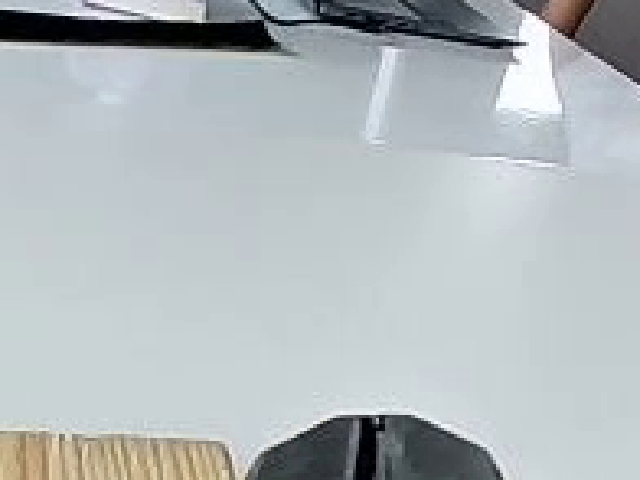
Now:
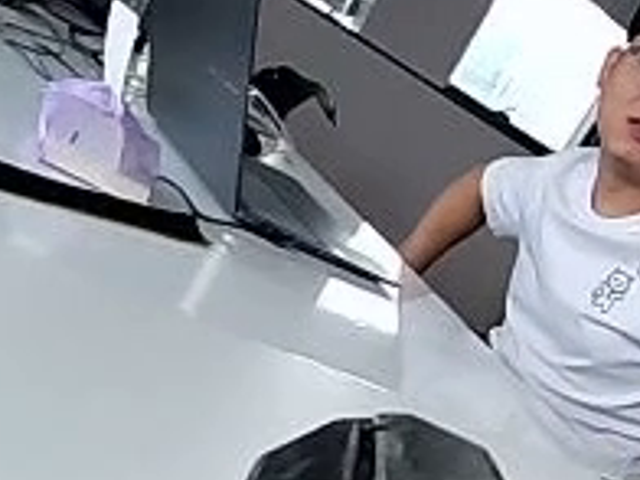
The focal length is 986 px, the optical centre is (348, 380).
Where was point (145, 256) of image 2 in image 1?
[203, 76]
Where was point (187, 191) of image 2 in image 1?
out of view
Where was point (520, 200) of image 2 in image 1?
out of view
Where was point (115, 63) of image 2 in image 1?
out of view
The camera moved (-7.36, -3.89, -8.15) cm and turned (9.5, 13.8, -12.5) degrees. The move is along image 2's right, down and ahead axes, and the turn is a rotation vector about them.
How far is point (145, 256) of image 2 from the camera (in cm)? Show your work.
Match in image 1: (203, 76)
Lens distortion: small
With the camera's turn undone = (203, 76) rotated by (-9.5, -13.8, 12.5) degrees = (14, 185)
Parallax in x = 14 - 145 = -131 px
Pixels from centre = 14 - 348 = -334 px
Depth = (focal length * move right - pixels from centre * move ahead) / parallax = (986 * (-7.36) - (-334) * (-8.15)) / (-131) = (-7256.96 - 2722.1) / (-131) = -9979.06 / (-131) = 76.2 cm
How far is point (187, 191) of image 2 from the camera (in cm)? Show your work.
Match in image 1: out of view, so can't triangulate
Depth ≈ 101.0 cm
